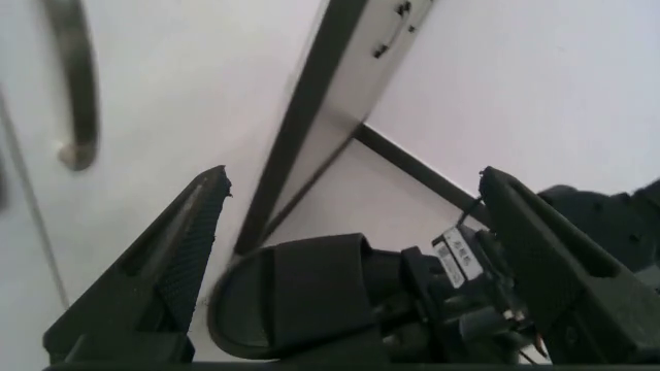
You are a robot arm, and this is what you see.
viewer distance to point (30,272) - 21.6 centimetres
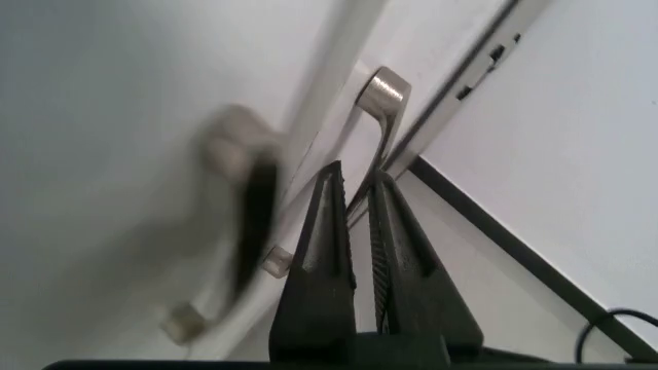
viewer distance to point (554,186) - 94.0 centimetres
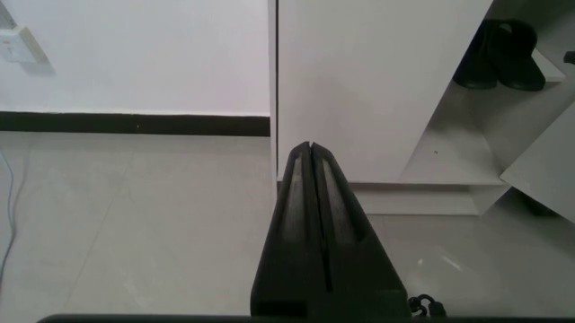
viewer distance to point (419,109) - 37.3 centimetres
